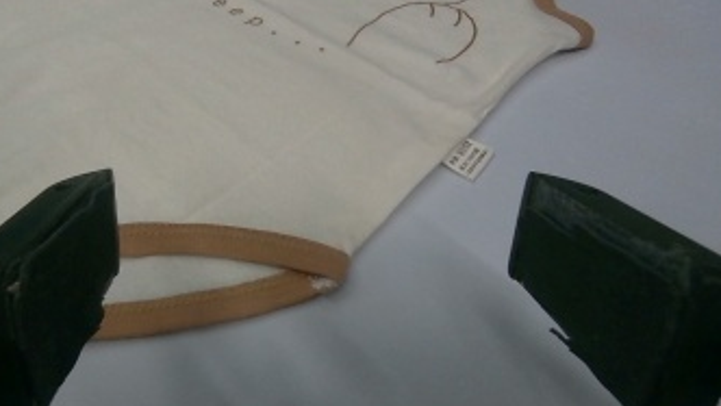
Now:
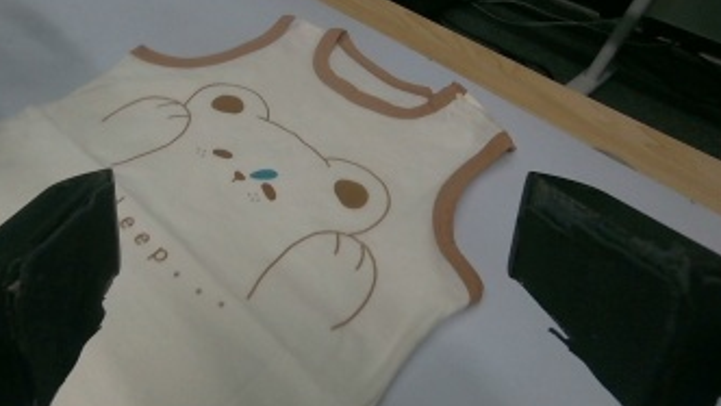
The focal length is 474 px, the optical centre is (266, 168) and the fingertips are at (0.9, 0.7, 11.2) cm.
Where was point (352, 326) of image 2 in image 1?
[457, 61]
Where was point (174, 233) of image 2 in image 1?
[268, 6]
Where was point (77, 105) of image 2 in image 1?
out of view
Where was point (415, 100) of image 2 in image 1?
out of view
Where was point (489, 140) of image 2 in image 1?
out of view
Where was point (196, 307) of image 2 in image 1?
[298, 51]
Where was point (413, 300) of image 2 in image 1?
[519, 42]
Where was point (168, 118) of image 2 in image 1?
out of view
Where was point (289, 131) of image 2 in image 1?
out of view
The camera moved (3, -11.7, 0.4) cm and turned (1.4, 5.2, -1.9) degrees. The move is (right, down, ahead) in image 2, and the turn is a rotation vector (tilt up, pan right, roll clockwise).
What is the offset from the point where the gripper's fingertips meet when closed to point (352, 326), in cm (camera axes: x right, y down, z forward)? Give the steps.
Same point in image 1: (457, 61)
Lens distortion: small
Without the rotation = (457, 61) rotated by (-1.4, -5.2, 1.9) degrees = (411, 82)
Parallax in y = 82 - 326 = -244 px
Pixels from centre = 82 - 168 = -86 px
Depth = (focal length × move down - pixels from centre × move ahead) / parallax = (474 × (-11.7) - (-86) × 0.4) / (-244) = (-5545.8 - (-34.4)) / (-244) = -5511.4 / (-244) = 22.6 cm
Right of the camera = (x - centre x) × depth / focal length = (352 - 266) × 22.6 / 474 = 4.1 cm
Down from the camera = (y - centre y) × depth / focal length = (326 - 168) × 22.6 / 474 = 7.5 cm
From the fingertips = (right, down, depth) - fingertips = (4.1, 7.5, 22.6) - (0.9, 0.7, 11.2) = (3.2, 6.8, 11.4) cm
Would the fingertips close on that exact spot? no
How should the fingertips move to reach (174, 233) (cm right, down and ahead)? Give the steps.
Same point in image 1: (268, 6)
Lens distortion: small
Without the rotation = (268, 6) rotated by (-1.4, -5.2, 1.9) degrees = (230, 18)
Parallax in y = 18 - 233 = -215 px
Pixels from centre = 18 - 168 = -150 px
Depth = (focal length × move down - pixels from centre × move ahead) / parallax = (474 × (-11.7) - (-150) × 0.4) / (-215) = (-5545.8 - (-60)) / (-215) = -5485.8 / (-215) = 25.5 cm
Right of the camera = (x - centre x) × depth / focal length = (174 - 266) × 25.5 / 474 = -4.9 cm
Down from the camera = (y - centre y) × depth / focal length = (233 - 168) × 25.5 / 474 = 3.5 cm
From the fingertips = (right, down, depth) - fingertips = (-4.9, 3.5, 25.5) - (0.9, 0.7, 11.2) = (-5.8, 2.8, 14.3) cm
Would the fingertips close on that exact spot? no
